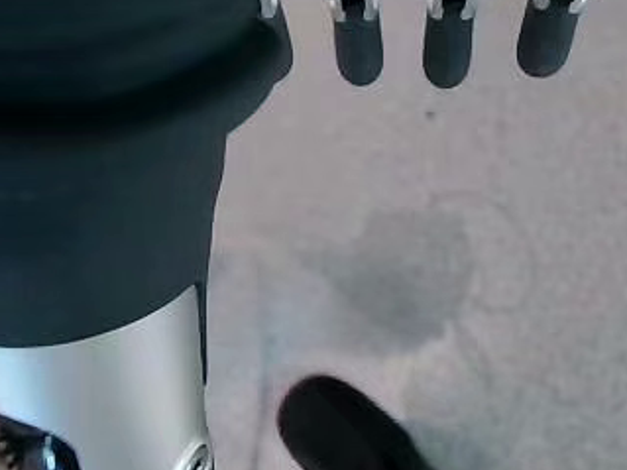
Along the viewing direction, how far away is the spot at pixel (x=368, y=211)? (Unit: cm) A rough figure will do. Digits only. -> 49
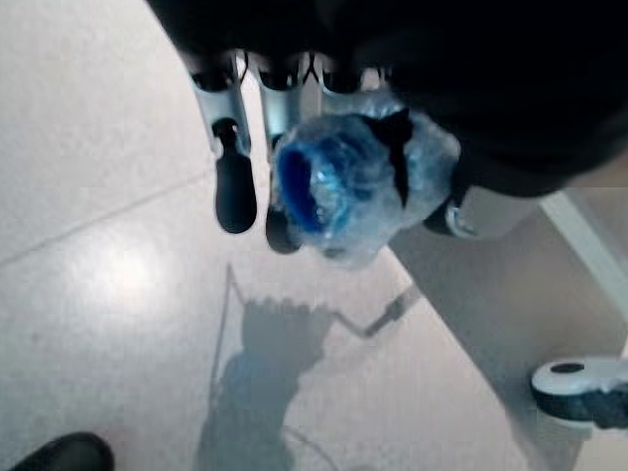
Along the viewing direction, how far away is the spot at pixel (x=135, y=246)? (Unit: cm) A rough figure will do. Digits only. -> 37
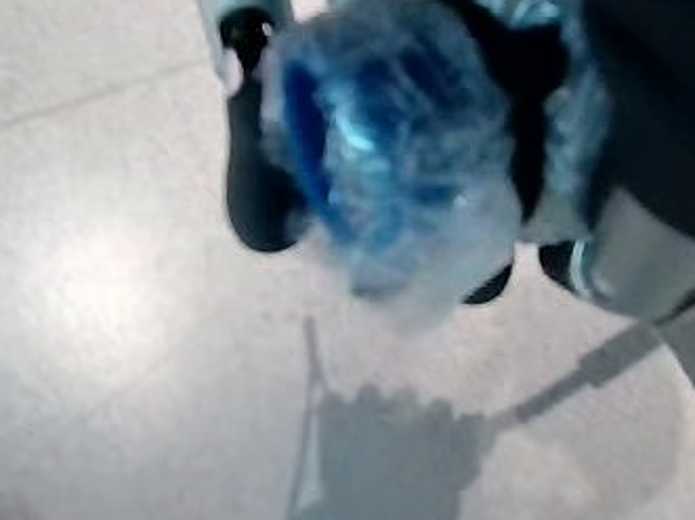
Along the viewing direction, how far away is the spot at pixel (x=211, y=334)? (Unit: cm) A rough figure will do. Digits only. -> 40
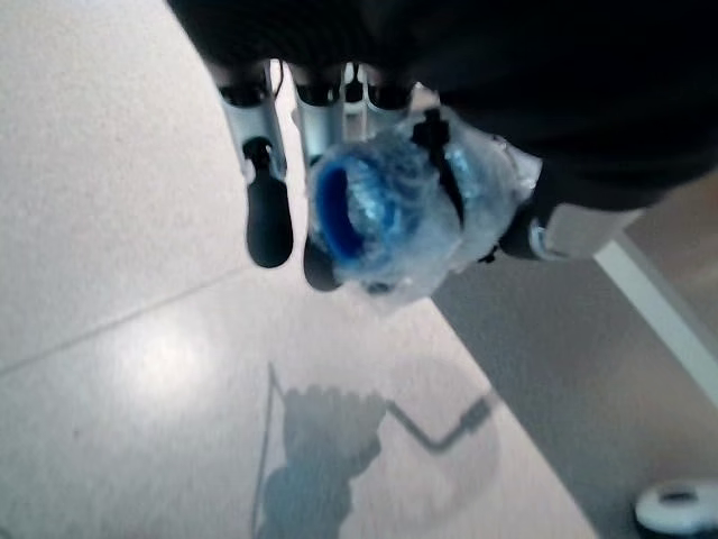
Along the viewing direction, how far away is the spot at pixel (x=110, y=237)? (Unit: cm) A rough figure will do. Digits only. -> 34
